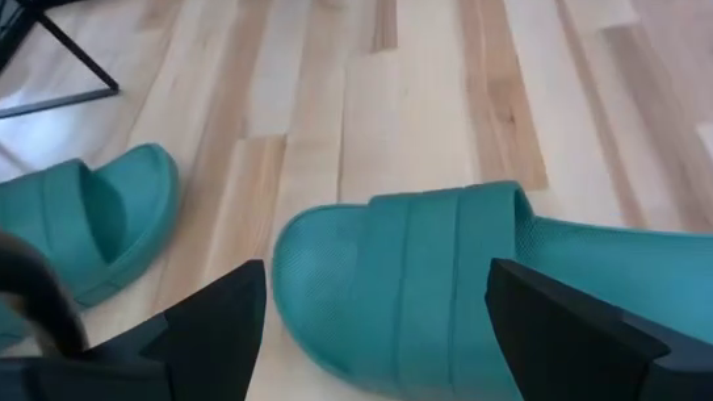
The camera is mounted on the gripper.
[request] Which is farther out, point x=422, y=51 or point x=114, y=216?
[reply] point x=422, y=51
[request] Tell me: point x=444, y=129 or point x=204, y=37, which is nearer the camera?
[reply] point x=444, y=129
[request] How far is point x=558, y=384 from where the picture was taken? Report lengths in inches.
[reply] ~3.1 inches
[request] how far away is point x=276, y=63 from the camera in this shot
Report lengths in inches.
[reply] ~15.3 inches
[request] What's the depth of point x=381, y=20 in this frame? Report lengths in inches.
[reply] ~15.2 inches
[request] In the actual world, point x=444, y=129 is how far from point x=422, y=51? Report lengths in inches.
[reply] ~3.4 inches
[request] How far would I have to move to get from point x=381, y=20 to point x=276, y=63 in a straight line? Report lengths in inches.
[reply] ~4.1 inches
